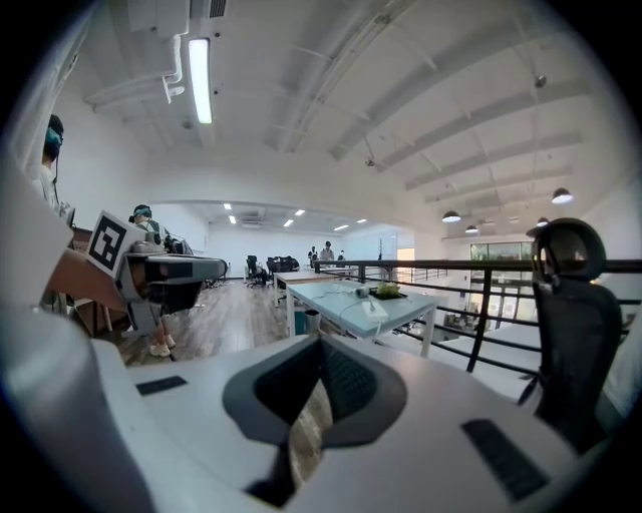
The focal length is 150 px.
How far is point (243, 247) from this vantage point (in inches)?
233.01

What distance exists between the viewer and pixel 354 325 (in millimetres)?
617

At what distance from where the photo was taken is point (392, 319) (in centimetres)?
65.0

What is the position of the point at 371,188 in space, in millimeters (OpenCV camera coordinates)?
(1369, -1946, 3991)

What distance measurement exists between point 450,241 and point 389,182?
3.785 meters

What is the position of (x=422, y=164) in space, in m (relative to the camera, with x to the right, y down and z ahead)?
(2.836, -2.644, 3.478)

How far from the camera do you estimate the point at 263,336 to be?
6.047 feet

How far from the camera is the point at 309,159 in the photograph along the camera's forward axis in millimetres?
3102

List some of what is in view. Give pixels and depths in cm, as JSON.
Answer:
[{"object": "power strip", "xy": [371, 308], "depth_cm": 68.8}, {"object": "table", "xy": [337, 297], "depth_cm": 109.7}]

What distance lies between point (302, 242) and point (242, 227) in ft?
8.756

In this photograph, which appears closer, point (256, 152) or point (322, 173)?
point (256, 152)

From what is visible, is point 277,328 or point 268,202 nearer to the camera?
point 277,328

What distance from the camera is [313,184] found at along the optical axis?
3.166m

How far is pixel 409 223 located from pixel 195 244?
25.556 ft

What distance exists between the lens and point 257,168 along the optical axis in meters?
2.634

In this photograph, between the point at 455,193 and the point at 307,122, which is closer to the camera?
the point at 307,122

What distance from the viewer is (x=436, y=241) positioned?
18.027 ft

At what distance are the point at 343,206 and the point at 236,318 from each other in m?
3.283
